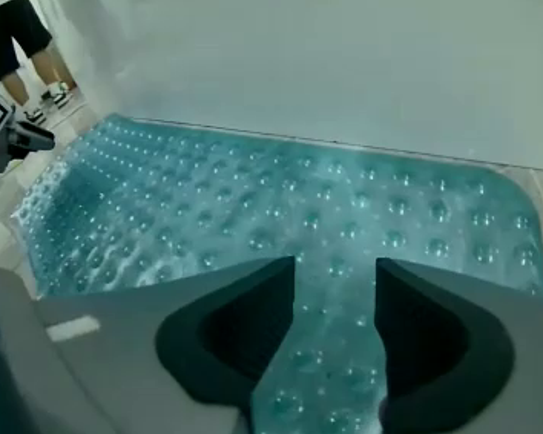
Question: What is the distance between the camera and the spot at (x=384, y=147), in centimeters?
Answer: It's 26.7 centimeters away.

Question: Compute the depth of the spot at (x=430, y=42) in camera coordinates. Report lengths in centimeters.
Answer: Close to 14.0 centimeters.

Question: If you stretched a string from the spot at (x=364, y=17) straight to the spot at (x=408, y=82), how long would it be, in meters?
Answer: About 0.083 meters, straight-line.

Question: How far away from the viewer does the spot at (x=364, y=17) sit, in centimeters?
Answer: I'd estimate 15.4 centimeters.

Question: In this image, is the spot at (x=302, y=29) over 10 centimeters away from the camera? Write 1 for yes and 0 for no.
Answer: 1

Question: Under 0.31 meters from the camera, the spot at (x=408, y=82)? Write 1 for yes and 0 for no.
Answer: 1

